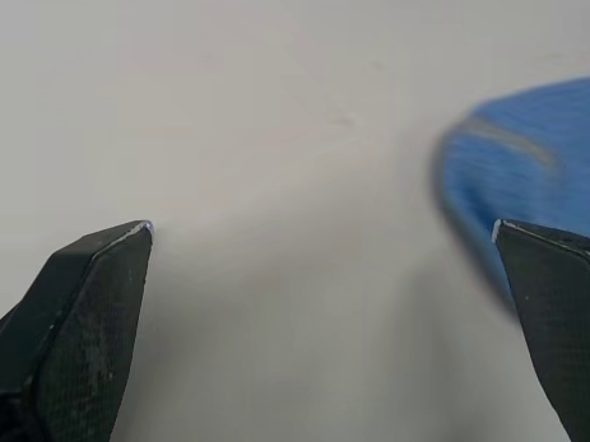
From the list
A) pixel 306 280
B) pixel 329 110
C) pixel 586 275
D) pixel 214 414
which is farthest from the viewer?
pixel 329 110

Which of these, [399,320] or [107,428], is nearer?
[107,428]

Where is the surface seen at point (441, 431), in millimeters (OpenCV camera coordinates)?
(30, 43, 107)

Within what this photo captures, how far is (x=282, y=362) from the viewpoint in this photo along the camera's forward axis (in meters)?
0.107

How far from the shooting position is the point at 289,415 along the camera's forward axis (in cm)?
10.2

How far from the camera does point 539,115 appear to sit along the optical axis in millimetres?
162

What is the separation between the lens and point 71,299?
0.066 meters

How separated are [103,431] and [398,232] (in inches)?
3.28

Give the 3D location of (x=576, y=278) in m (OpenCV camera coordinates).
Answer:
(0.041, 0.008, 0.076)

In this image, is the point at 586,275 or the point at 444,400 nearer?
the point at 586,275

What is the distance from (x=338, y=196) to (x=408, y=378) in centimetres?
4.7

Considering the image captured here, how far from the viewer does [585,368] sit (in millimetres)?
75

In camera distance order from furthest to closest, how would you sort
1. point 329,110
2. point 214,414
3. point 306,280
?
point 329,110, point 306,280, point 214,414

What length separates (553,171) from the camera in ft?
0.490

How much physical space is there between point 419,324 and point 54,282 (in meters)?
0.081

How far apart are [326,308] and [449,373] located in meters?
0.030

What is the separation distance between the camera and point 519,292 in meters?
0.095

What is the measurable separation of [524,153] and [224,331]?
0.337 ft

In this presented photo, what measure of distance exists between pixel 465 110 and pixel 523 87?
0.031m

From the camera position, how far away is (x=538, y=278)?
8.7cm

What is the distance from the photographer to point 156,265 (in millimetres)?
109

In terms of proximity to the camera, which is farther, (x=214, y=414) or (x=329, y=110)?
(x=329, y=110)

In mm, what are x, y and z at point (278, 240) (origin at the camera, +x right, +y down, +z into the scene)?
(-4, 4, 121)
